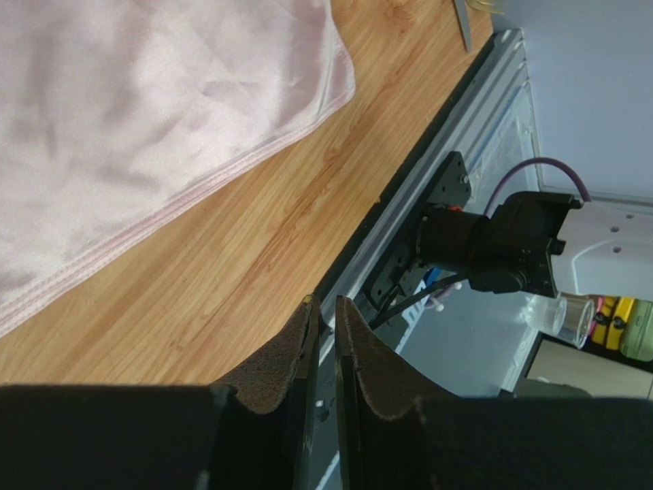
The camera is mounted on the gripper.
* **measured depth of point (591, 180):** 681 mm
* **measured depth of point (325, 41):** 327 mm
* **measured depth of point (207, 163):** 276 mm
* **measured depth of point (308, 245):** 357 mm
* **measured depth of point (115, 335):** 254 mm
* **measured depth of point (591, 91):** 575 mm
